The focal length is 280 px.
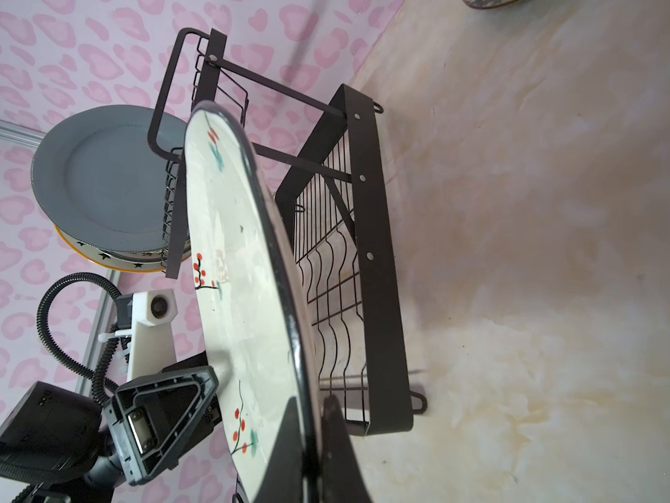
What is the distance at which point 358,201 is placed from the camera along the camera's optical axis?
320 mm

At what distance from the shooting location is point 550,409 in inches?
7.75

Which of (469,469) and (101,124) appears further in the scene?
(101,124)

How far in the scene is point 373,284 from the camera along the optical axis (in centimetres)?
28.7

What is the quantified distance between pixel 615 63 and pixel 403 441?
1.076ft

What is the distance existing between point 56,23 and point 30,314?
586 mm

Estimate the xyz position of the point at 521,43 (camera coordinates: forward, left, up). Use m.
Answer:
(0.259, -0.159, 0.167)

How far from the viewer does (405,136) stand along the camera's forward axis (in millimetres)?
372

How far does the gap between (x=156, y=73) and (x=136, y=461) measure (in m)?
0.656

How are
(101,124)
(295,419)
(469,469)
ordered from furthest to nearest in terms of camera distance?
1. (101,124)
2. (469,469)
3. (295,419)

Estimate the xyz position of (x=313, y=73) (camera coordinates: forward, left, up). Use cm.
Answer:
(56.5, 4.7, 33.5)

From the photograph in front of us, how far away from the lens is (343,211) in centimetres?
31.7

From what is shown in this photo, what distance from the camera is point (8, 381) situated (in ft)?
1.815

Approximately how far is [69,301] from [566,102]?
96.0cm

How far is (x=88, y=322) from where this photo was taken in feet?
2.138

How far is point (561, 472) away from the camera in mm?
186

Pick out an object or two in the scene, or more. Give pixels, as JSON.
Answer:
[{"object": "black wire dish rack", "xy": [382, 269]}]

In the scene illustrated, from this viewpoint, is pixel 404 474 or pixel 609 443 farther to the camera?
pixel 404 474
